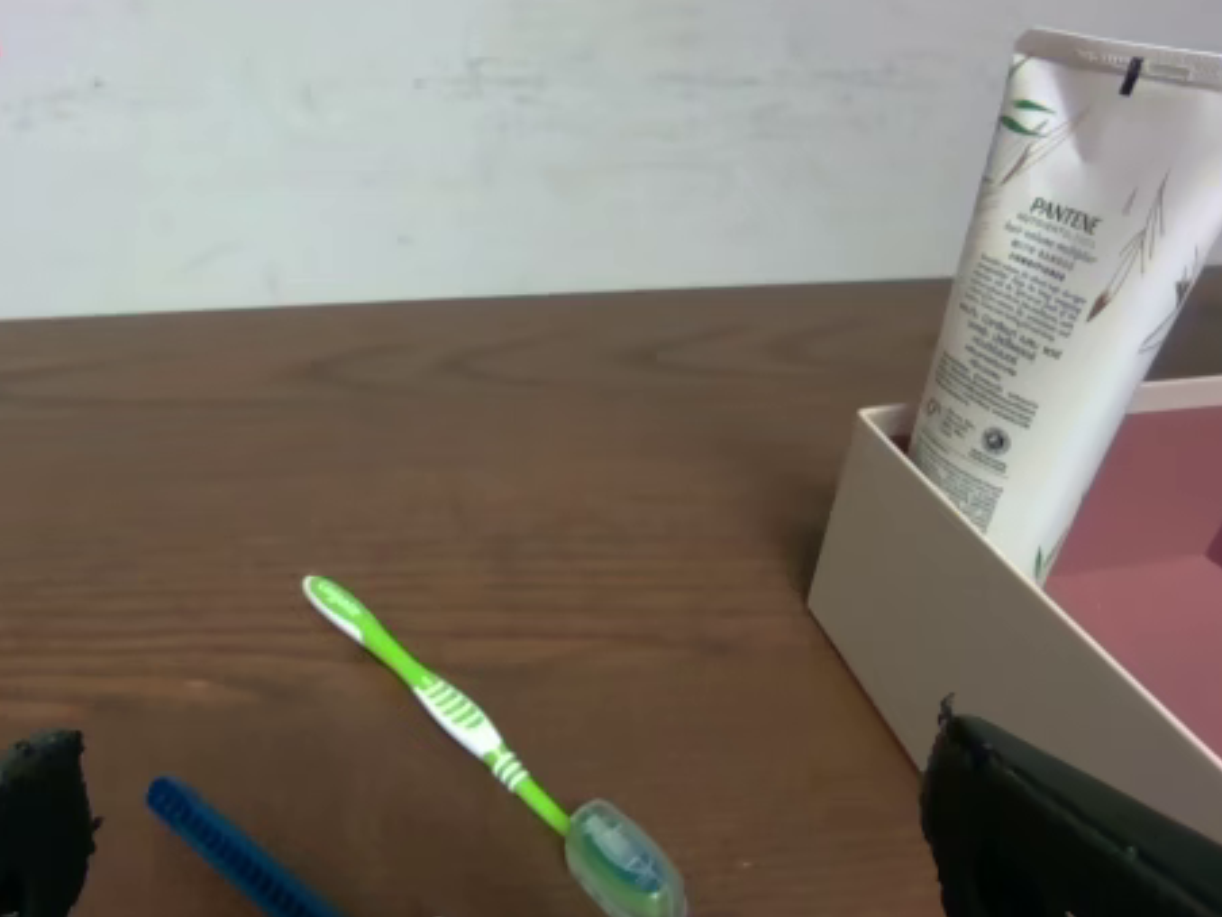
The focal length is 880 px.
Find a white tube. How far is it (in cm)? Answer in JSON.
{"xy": [1136, 128], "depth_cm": 20.8}
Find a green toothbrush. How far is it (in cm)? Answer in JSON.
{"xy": [620, 864], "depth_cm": 23.6}
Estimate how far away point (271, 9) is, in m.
0.497
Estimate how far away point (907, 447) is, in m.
0.299
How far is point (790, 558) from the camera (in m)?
0.379
